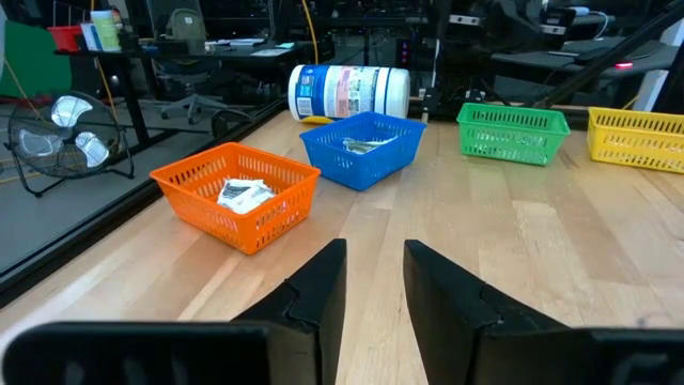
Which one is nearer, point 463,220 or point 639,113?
point 463,220

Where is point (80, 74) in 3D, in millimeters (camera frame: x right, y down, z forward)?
(-2633, -1220, 3408)

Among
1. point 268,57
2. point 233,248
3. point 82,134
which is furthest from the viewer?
point 82,134

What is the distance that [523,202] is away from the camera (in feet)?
1.380

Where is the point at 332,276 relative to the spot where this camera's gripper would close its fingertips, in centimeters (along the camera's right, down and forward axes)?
(-1.3, -0.1, -3.1)

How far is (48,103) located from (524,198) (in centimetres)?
320.7

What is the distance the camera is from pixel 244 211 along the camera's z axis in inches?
13.60

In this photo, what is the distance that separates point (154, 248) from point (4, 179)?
10.305ft

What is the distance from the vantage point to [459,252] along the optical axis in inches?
13.20

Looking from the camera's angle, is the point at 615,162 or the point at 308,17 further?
the point at 308,17

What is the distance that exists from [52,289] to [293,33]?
9.164 ft

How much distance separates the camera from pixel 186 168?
0.394m

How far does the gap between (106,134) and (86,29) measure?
712 mm

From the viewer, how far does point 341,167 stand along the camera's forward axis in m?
0.441

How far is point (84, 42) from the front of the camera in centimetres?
229.2

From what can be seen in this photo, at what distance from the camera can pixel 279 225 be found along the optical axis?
35.0cm

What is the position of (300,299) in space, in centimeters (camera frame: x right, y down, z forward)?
(-0.9, 2.0, 6.7)

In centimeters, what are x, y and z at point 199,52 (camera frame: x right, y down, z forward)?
(-90.1, -88.8, 212.3)

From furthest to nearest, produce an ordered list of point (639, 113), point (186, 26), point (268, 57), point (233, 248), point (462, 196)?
point (186, 26), point (268, 57), point (639, 113), point (462, 196), point (233, 248)

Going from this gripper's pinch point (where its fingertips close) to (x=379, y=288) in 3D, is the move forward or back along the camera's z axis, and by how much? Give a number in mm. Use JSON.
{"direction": "forward", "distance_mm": 185}

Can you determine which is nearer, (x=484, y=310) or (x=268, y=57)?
(x=484, y=310)

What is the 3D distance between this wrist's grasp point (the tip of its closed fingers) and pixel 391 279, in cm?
20.4

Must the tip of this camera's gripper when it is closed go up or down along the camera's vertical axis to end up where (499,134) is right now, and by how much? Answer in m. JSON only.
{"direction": "up", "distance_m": 0.111}

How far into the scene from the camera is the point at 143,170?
2.647 m

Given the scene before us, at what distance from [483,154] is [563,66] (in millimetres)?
563

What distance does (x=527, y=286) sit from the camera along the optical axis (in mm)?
296

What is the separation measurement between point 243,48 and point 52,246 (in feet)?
6.904
